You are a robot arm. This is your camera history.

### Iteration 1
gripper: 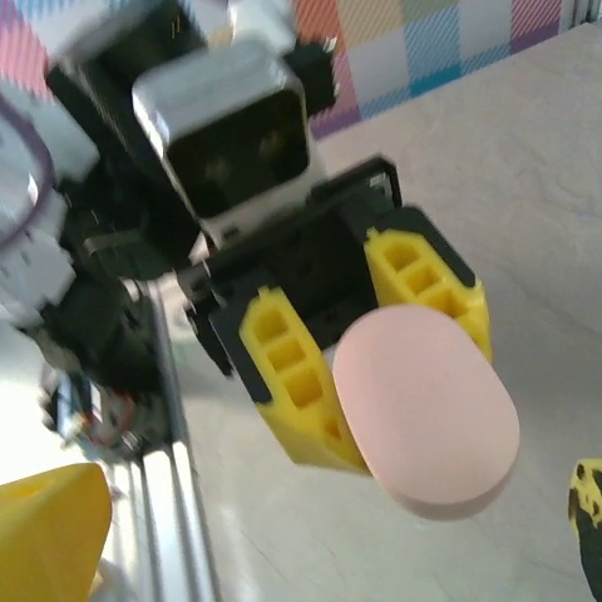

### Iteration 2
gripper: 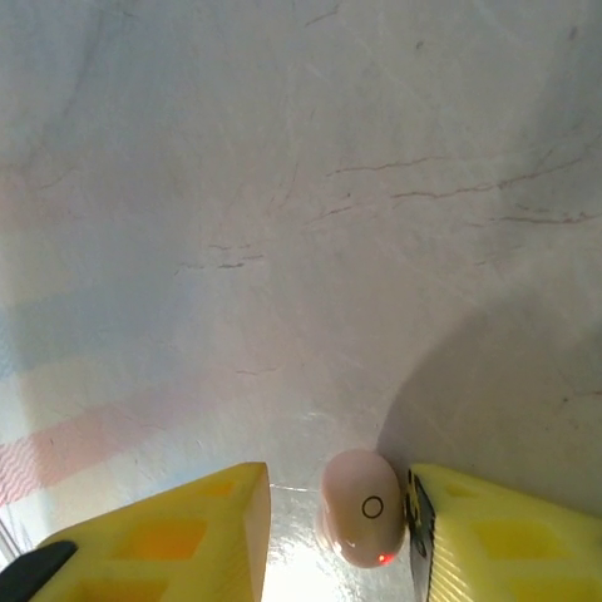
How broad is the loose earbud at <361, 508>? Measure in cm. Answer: ~1.5 centimeters
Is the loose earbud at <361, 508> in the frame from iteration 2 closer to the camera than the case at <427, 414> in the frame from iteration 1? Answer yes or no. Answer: yes
